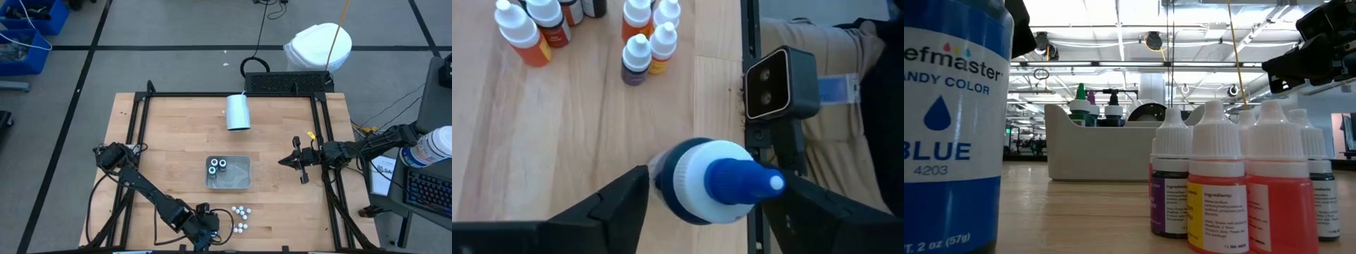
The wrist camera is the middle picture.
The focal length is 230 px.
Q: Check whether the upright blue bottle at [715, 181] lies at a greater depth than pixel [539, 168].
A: no
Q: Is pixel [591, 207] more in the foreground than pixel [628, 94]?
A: yes
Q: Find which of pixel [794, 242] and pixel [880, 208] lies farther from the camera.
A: pixel [880, 208]
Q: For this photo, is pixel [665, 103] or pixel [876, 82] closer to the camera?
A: pixel [665, 103]
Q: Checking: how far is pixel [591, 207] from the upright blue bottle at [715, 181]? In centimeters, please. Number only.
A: 3.6
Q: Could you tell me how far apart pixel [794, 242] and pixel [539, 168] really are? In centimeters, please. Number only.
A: 14.4
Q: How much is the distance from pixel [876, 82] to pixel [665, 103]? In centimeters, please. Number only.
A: 52.9
